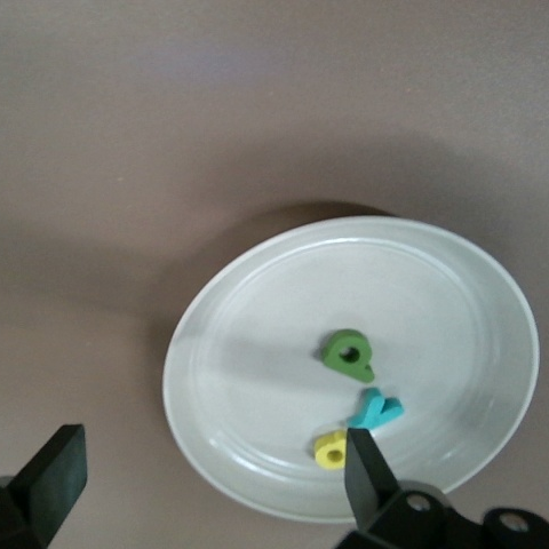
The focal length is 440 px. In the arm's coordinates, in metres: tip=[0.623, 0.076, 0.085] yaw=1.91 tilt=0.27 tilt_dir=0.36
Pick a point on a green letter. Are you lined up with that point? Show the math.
Green letter: at (350, 355)
Going straight down, the gripper lands at: (225, 331)
Gap right in the image ≈ 0.069 m
Gap up in the image ≈ -0.018 m
Image right, in the arm's axes = (cos(yaw), sin(yaw)) = (cos(1.91), sin(1.91)) = (-0.333, 0.943)
Image up, in the arm's axes = (-sin(yaw), cos(yaw)) = (-0.943, -0.333)
Move = gap right * image right + gap up * image up = 0.069 * (-0.333, 0.943) + (-0.018) * (-0.943, -0.333) = (-0.006, 0.071) m
Goal = tip + move = (0.623, 0.076) + (-0.006, 0.071) = (0.617, 0.147) m
Distance to move = sqrt((-0.006)^2 + 0.071^2) = 0.071 m
Lined up (within 0.02 m)? 0.071 >= 0.02, so no
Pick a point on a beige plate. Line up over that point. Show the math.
Beige plate: at (257, 343)
Going straight down, the gripper lands at: (225, 331)
Gap right in the image ≈ 0.017 m
Gap up in the image ≈ -0.010 m
Image right, in the arm's axes = (cos(yaw), sin(yaw)) = (cos(1.91), sin(1.91)) = (-0.333, 0.943)
Image up, in the arm's axes = (-sin(yaw), cos(yaw)) = (-0.943, -0.333)
Move = gap right * image right + gap up * image up = 0.017 * (-0.333, 0.943) + (-0.010) * (-0.943, -0.333) = (0.004, 0.019) m
Goal = tip + move = (0.623, 0.076) + (0.004, 0.019) = (0.627, 0.095) m
Distance to move = sqrt(0.004^2 + 0.019^2) = 0.019 m
Lined up before moving (within 0.02 m)? 0.019 < 0.02, so yes
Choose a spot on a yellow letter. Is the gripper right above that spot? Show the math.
Yellow letter: at (331, 450)
Going straight down, the gripper lands at: (225, 331)
Gap right in the image ≈ 0.063 m
Gap up in the image ≈ -0.090 m
Image right, in the arm's axes = (cos(yaw), sin(yaw)) = (cos(1.91), sin(1.91)) = (-0.333, 0.943)
Image up, in the arm's axes = (-sin(yaw), cos(yaw)) = (-0.943, -0.333)
Move = gap right * image right + gap up * image up = 0.063 * (-0.333, 0.943) + (-0.090) * (-0.943, -0.333) = (0.064, 0.089) m
Goal = tip + move = (0.623, 0.076) + (0.064, 0.089) = (0.687, 0.165) m
Distance to move = sqrt(0.064^2 + 0.089^2) = 0.110 m
Lined up (within 0.02 m)? 0.110 >= 0.02, so no
